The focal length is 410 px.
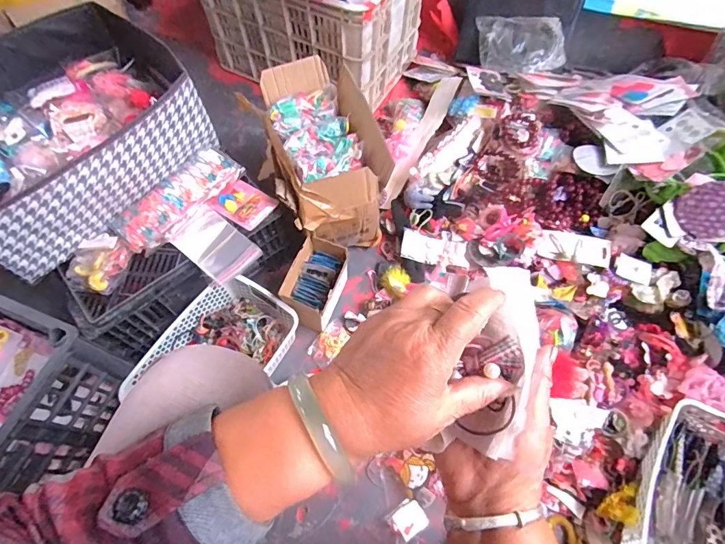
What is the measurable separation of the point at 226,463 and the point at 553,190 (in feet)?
2.850

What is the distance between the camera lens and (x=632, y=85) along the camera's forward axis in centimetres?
98.3

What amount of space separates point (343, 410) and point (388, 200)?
30.45 inches

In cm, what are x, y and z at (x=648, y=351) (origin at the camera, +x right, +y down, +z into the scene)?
(54.6, 15.3, 81.9)

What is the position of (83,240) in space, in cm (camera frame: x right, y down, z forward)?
(-47.5, -5.4, 68.4)

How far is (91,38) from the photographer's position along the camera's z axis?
764 mm

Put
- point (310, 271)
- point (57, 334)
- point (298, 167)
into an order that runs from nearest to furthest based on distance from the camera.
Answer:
point (57, 334) → point (298, 167) → point (310, 271)

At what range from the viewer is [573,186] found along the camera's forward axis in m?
0.899

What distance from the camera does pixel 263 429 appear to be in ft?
0.819

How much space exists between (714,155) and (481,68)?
53.3 centimetres

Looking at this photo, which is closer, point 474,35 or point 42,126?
point 42,126

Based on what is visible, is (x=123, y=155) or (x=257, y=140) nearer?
(x=123, y=155)

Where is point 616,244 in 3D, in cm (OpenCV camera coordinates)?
(50.7, -5.4, 85.5)

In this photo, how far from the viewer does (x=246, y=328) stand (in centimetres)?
80.2

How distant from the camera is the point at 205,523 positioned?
0.231m

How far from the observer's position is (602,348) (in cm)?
81.3

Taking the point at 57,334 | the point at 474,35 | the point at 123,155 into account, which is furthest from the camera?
the point at 474,35

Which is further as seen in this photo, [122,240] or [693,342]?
[693,342]

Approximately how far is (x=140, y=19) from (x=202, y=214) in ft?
3.237

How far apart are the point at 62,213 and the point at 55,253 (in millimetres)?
93

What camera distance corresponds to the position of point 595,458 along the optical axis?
72.1cm

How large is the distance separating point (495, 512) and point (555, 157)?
0.834 metres

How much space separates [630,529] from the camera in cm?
69.7
